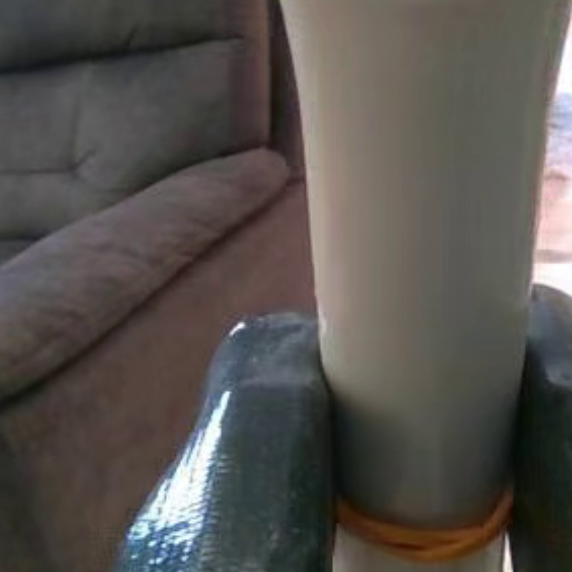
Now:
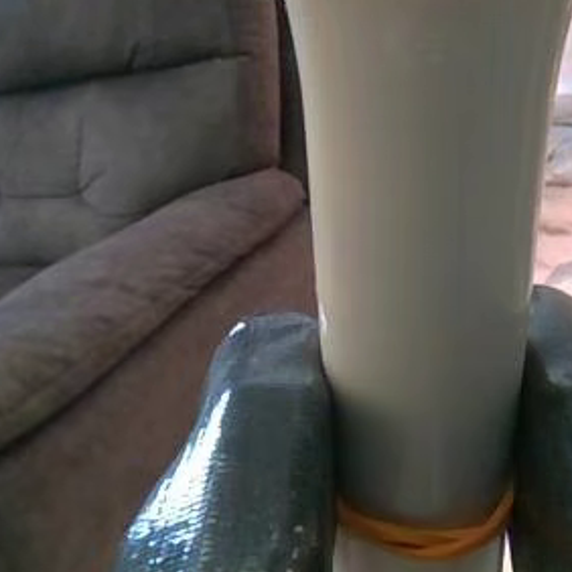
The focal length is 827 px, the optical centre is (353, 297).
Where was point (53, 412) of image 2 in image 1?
[62, 363]
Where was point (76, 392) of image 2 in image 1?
[83, 345]
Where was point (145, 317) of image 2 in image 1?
[146, 279]
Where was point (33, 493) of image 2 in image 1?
[42, 438]
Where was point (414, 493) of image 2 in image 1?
on the gripper
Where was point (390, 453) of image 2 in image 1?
on the gripper
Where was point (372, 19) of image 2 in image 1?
on the gripper
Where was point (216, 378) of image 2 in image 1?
on the gripper
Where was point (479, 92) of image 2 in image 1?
on the gripper
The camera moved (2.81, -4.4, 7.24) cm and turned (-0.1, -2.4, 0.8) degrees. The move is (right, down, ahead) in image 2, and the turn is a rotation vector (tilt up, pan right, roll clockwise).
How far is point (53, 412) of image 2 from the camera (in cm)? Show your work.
Same point in image 1: (62, 363)
Lens distortion: small
Corrected for the turn = (62, 363) rotated by (0.1, 2.4, -0.8) degrees = (101, 364)
Disparity in x = 101 - 53 = 48 px
Pixels from centre = 101 - 353 = -252 px
Depth = (focal length * move right - pixels from centre * move ahead) / disparity = (827 * 2.81 - (-252) * 7.24) / 48 = (2323.87 - (-1824.48)) / 48 = 4148.35 / 48 = 86.4 cm
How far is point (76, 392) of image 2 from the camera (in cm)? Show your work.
Same point in image 1: (83, 345)
Lens distortion: small
Corrected for the turn = (83, 345) rotated by (0.1, 2.4, -0.8) degrees = (122, 346)
Disparity in x = 122 - 76 = 46 px
Pixels from centre = 122 - 353 = -231 px
Depth = (focal length * move right - pixels from centre * move ahead) / disparity = (827 * 2.81 - (-231) * 7.24) / 46 = (2323.87 - (-1672.44)) / 46 = 3996.31 / 46 = 86.9 cm
